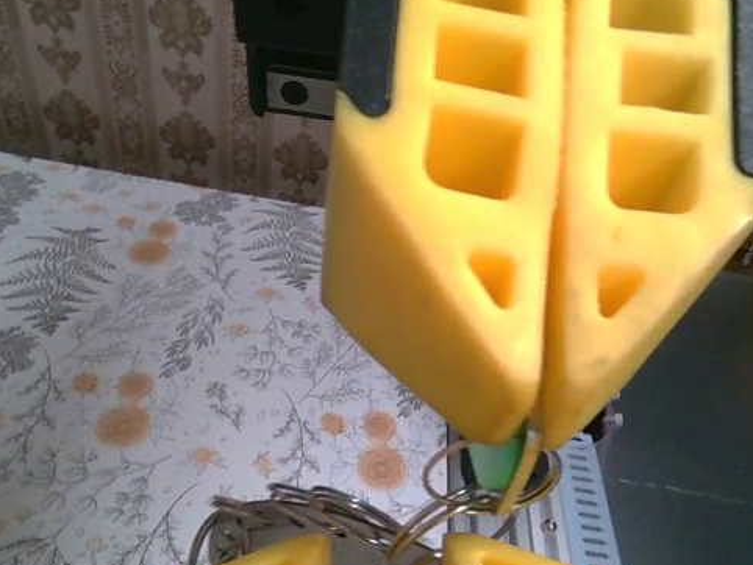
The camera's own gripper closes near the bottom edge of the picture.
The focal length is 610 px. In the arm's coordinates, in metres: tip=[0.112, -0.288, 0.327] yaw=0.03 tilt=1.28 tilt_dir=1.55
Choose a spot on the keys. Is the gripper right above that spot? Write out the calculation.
Keys: pixel (500, 461)
Where the gripper would land: (388, 562)
Error right in the image ≈ 0.011 m
Error up in the image ≈ 0.001 m
Image right, in the arm's axes = (cos(yaw), sin(yaw)) = (cos(0.03), sin(0.03)) = (1.000, 0.030)
Image up, in the arm's axes = (-sin(yaw), cos(yaw)) = (-0.030, 1.000)
Move = error right × image right + error up × image up = 0.011 × (1.000, 0.030) + 0.001 × (-0.030, 1.000) = (0.011, 0.001) m
Target = tip + move = (0.112, -0.288) + (0.011, 0.001) = (0.123, -0.287) m
Distance to move = √(0.011² + 0.001²) = 0.011 m
Lined up (within 0.02 m)? 0.011 < 0.02, so yes
